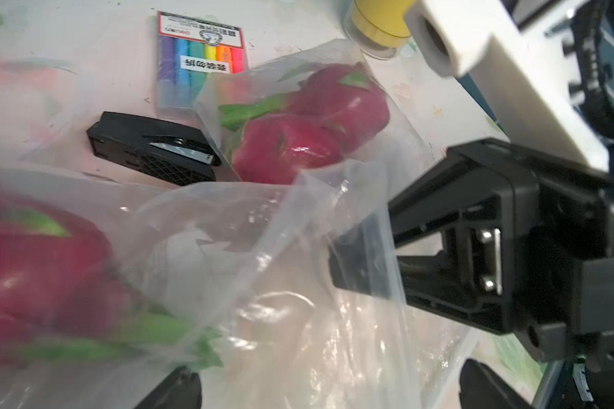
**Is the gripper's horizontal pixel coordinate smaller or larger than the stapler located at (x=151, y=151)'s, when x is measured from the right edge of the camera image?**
smaller

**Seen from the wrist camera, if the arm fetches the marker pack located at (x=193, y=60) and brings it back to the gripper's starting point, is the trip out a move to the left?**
yes

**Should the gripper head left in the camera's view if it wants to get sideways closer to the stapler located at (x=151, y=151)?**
yes

